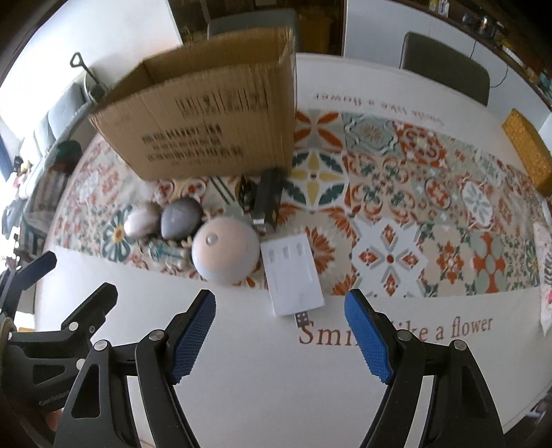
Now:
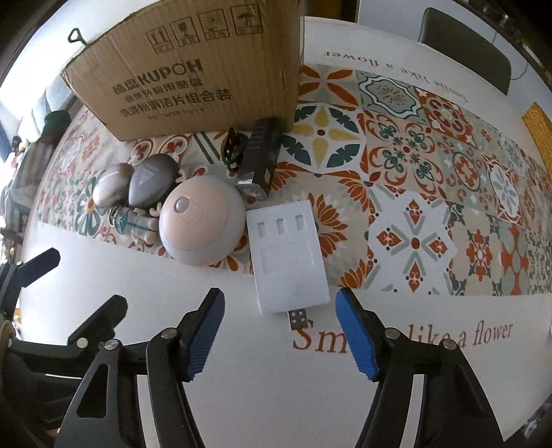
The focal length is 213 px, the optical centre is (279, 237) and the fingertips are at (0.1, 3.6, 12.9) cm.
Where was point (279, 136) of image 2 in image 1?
[281, 181]
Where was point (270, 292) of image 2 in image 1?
[281, 301]
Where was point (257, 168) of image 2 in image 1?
[267, 210]
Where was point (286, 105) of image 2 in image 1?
[286, 158]
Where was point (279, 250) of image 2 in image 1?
[286, 270]
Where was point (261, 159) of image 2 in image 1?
[269, 203]
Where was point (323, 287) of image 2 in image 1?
[319, 295]
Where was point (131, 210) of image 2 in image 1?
[165, 242]
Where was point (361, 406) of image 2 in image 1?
[357, 392]
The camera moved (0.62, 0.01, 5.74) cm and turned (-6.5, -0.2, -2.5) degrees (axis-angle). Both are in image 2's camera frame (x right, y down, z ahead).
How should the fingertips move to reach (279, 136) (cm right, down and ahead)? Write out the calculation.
Match in image 1: (281, 181)
Lens distortion: too large to triangulate
Depth ~ 17.3 cm
Right of the camera ~ 0.0 cm
Down from the camera ~ -8.9 cm
Offset = (right, down, depth) - fingertips = (0.0, -8.9, 17.3) - (0.1, 3.6, 12.9) = (-0.1, -12.5, 4.4) cm
Between the fingers? no
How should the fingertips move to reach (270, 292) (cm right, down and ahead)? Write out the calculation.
Match in image 1: (281, 301)
Lens distortion: too large to triangulate
Depth ~ 13.9 cm
Right of the camera = (x - centre x) * depth / focal length = (270 - 279) * 13.9 / 213 = -0.6 cm
Down from the camera = (y - centre y) * depth / focal length = (292 - 237) * 13.9 / 213 = 3.6 cm
Offset = (right, down, depth) - fingertips = (-0.6, 3.6, 13.9) - (0.1, 3.6, 12.9) = (-0.7, 0.0, 1.0) cm
Between the fingers? maybe
